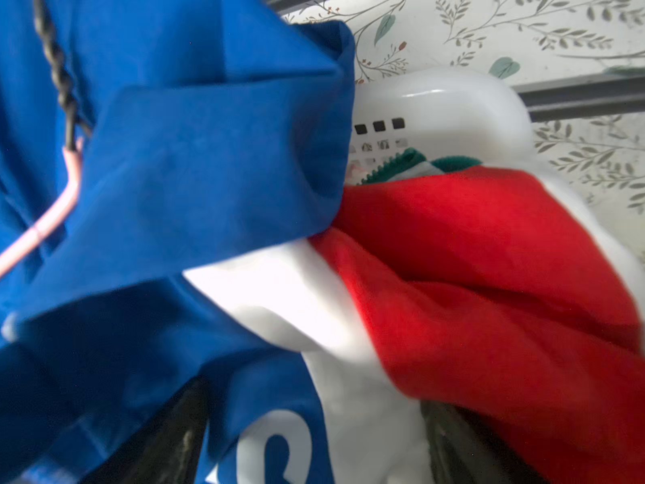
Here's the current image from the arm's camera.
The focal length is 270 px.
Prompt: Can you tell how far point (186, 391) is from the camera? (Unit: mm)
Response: About 83 millimeters.

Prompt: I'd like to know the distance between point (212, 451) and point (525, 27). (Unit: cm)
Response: About 32.3 centimeters.

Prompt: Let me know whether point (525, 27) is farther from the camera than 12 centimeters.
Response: Yes.

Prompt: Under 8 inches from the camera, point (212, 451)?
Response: Yes.

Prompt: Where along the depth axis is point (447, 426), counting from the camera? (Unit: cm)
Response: About 7.9 centimeters.

